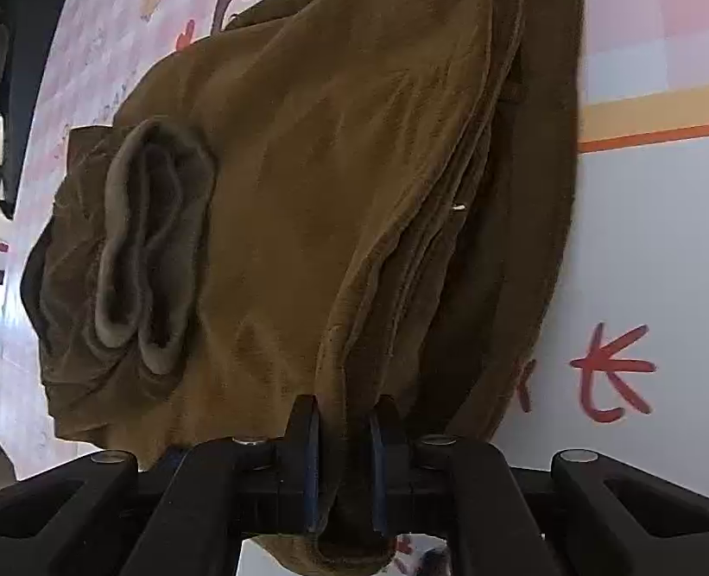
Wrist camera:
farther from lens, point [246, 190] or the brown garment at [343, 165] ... Point [246, 190].
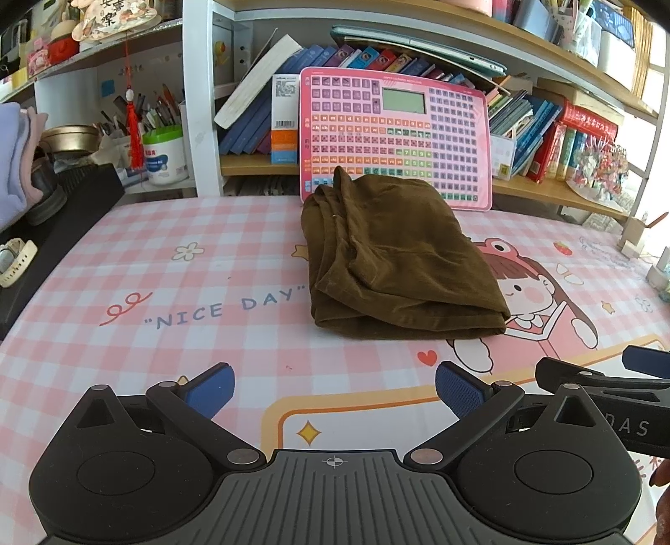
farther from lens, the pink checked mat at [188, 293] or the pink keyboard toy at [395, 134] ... The pink keyboard toy.
